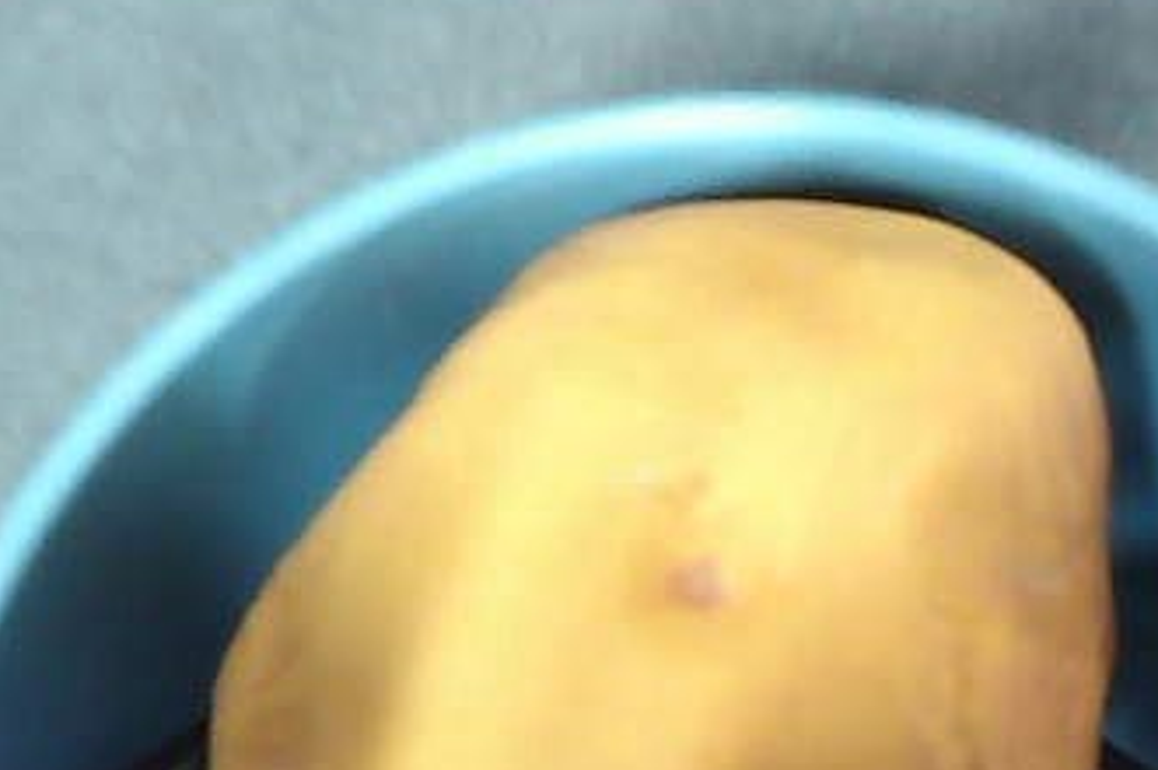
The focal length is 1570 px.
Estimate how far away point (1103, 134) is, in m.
0.168
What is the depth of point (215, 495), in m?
0.125
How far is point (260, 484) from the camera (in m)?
0.128
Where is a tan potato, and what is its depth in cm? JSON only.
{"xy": [659, 708], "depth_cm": 8.7}
